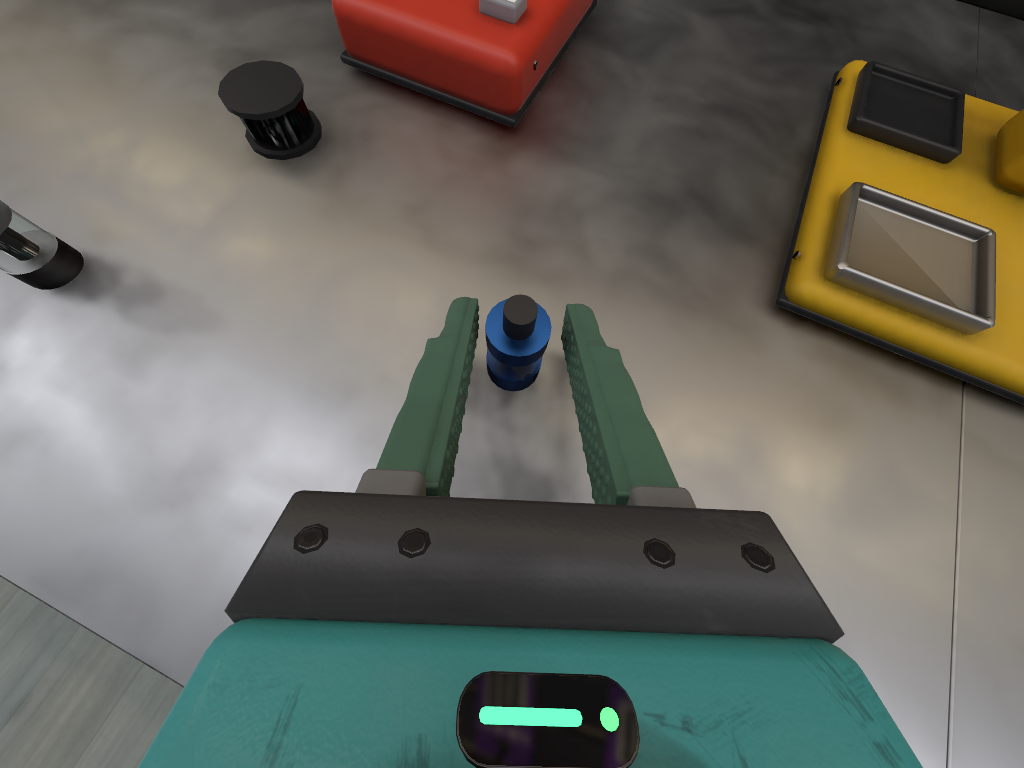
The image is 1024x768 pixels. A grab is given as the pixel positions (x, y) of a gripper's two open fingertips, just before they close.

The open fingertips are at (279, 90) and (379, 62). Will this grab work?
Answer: No

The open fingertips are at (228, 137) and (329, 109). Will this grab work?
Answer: Yes

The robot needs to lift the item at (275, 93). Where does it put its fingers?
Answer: [[223, 141], [333, 106]]

